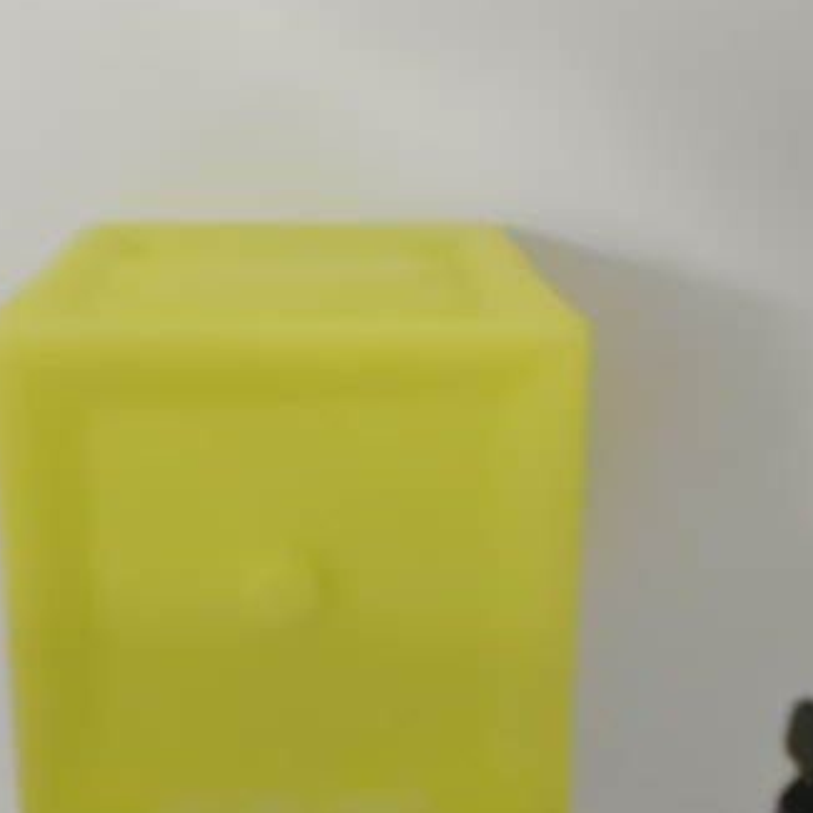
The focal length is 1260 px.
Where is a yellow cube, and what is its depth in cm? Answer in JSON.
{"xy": [288, 450], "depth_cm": 11.8}
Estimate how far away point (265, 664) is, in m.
0.124
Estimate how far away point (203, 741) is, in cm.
12.6
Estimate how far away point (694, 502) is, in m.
0.171
